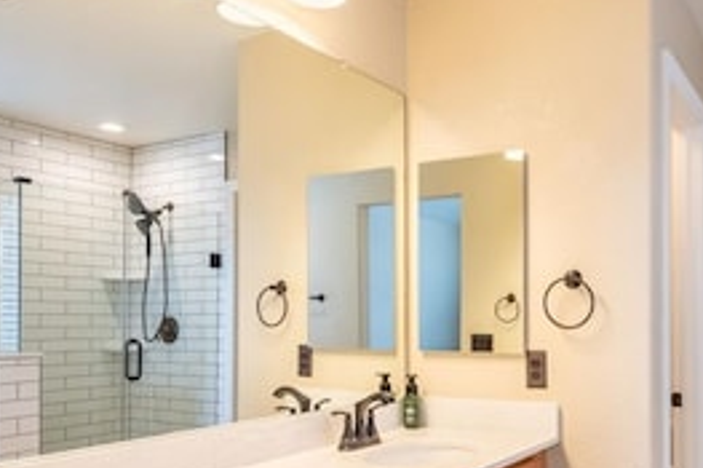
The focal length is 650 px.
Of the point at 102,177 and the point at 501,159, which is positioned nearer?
the point at 102,177

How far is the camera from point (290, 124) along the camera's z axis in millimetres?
2101

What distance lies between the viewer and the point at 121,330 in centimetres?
165

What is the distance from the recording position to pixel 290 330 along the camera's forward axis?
6.68 ft

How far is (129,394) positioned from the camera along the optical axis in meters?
1.61

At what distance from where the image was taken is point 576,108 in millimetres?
2004

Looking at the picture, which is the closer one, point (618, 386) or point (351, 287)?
point (618, 386)

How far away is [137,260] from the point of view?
5.60ft

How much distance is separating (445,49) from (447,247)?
70cm

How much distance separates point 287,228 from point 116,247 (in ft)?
1.76

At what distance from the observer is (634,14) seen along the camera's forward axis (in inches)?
75.3

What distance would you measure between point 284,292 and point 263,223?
0.22 meters

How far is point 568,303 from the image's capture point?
195cm

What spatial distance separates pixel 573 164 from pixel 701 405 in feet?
3.93

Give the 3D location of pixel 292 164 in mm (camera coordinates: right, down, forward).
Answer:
(-147, -195, 2108)

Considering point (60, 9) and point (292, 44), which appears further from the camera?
point (292, 44)

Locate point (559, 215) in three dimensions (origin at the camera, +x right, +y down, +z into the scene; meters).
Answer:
(0.68, -0.06, 2.00)

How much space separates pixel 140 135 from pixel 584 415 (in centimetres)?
144

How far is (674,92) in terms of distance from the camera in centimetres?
210

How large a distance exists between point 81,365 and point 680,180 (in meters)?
2.22

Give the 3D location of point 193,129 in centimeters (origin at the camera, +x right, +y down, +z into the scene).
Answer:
(-37, -25, 184)
